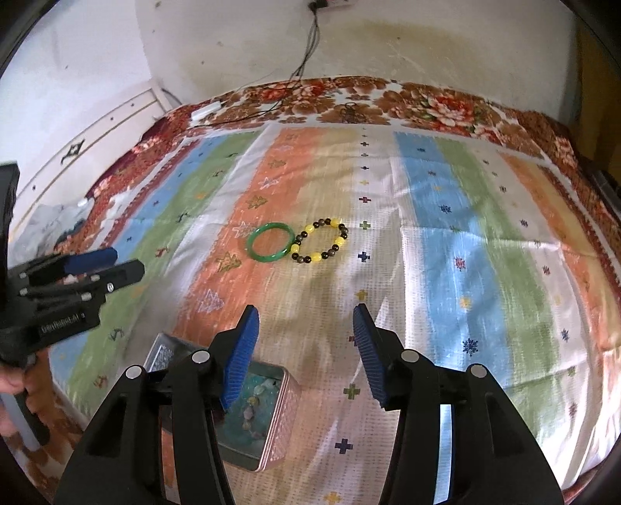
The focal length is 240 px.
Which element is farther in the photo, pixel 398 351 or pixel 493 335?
pixel 493 335

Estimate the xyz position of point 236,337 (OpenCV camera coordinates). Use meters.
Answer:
(-0.029, 0.033, 0.087)

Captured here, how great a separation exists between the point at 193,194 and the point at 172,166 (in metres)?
0.242

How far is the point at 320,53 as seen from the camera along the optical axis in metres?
0.703

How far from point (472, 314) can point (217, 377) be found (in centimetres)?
29.0

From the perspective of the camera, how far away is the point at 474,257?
287 mm

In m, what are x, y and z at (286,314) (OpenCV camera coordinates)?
(-0.028, 0.070, 0.274)

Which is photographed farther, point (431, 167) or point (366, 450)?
point (431, 167)

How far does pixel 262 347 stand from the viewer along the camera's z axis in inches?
9.71

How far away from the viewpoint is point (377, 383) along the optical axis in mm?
73

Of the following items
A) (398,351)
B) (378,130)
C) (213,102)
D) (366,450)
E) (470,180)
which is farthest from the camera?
(213,102)

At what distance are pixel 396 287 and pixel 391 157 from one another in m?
0.331

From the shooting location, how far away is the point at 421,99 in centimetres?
64.9

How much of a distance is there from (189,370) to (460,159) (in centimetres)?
63.5

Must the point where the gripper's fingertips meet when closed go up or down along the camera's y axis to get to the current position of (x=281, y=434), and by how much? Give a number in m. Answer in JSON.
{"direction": "down", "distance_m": 0.109}

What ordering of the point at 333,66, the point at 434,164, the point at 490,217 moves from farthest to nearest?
the point at 333,66, the point at 434,164, the point at 490,217

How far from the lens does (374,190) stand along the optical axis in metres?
0.400

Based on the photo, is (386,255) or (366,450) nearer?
(366,450)

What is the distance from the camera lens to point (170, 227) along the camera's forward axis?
401mm

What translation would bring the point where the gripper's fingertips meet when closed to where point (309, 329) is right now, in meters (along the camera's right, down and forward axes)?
(-0.001, 0.047, 0.128)

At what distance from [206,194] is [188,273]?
20.7 centimetres

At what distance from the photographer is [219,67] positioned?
0.798m

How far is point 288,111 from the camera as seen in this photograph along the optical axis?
71.8 cm

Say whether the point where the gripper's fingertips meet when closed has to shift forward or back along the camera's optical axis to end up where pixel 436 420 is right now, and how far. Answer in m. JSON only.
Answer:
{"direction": "back", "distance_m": 0.083}

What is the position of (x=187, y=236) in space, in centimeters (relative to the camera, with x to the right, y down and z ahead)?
(-21.4, -3.2, 37.7)

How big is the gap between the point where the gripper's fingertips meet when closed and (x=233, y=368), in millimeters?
63

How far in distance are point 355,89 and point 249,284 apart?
2.694ft
